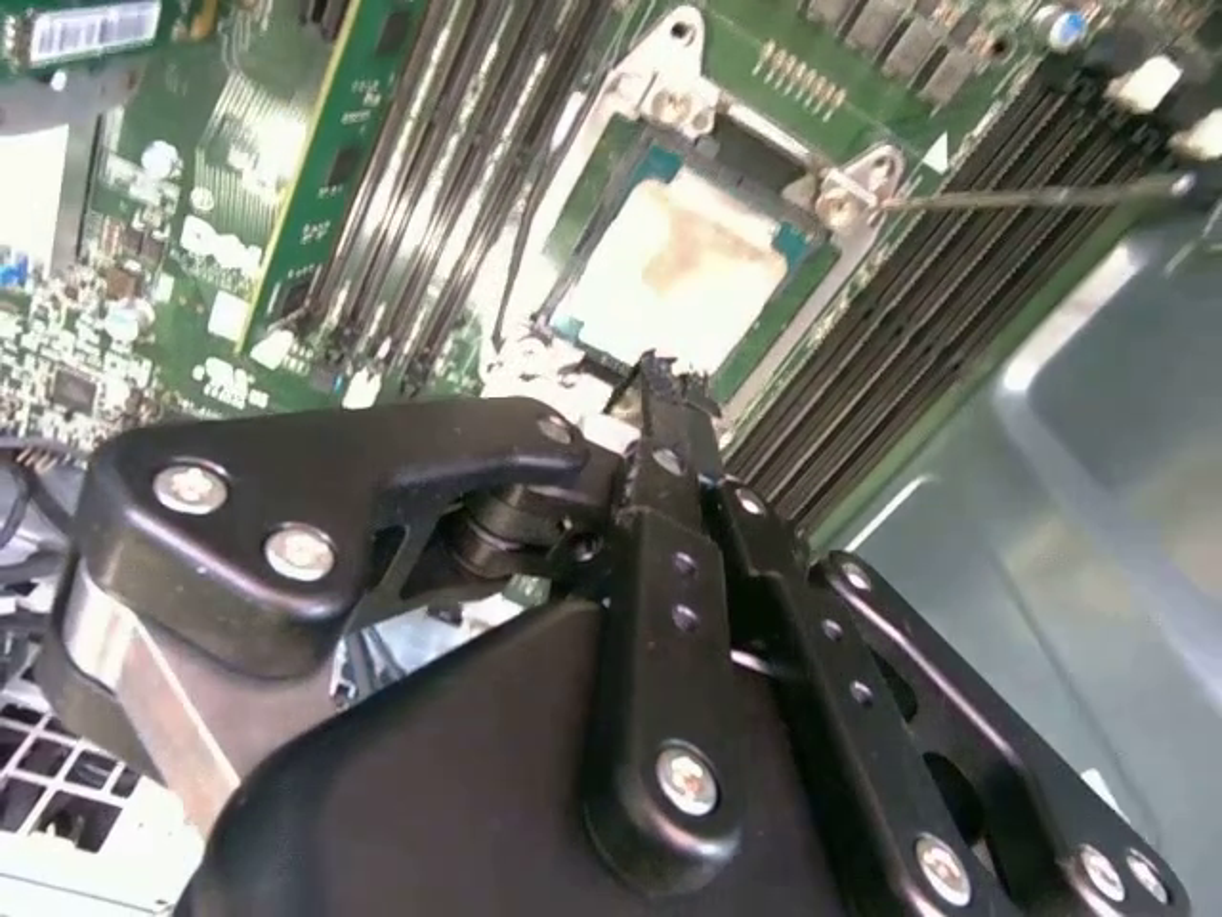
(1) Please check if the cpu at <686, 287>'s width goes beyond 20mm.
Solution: Yes
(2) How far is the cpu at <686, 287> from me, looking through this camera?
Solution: 186mm
